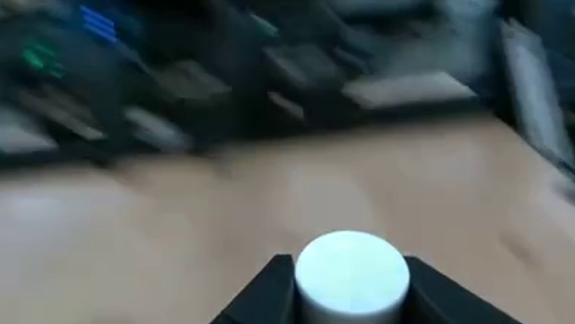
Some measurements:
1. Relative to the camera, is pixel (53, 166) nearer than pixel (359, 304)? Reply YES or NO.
NO
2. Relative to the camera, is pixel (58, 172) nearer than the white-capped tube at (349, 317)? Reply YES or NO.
NO
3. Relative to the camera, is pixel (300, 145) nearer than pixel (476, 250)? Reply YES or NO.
NO
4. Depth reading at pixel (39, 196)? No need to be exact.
Its depth is about 548 mm.
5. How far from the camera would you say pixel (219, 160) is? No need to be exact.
Roughly 567 mm from the viewpoint.
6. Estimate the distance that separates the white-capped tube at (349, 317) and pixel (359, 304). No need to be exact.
3 mm or so.
